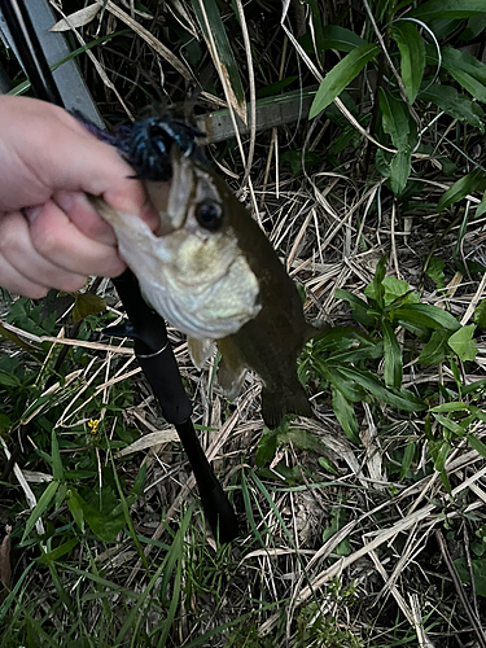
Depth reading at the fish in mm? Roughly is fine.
397 millimeters

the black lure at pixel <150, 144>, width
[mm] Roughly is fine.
31 millimeters

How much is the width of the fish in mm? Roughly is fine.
70 millimeters

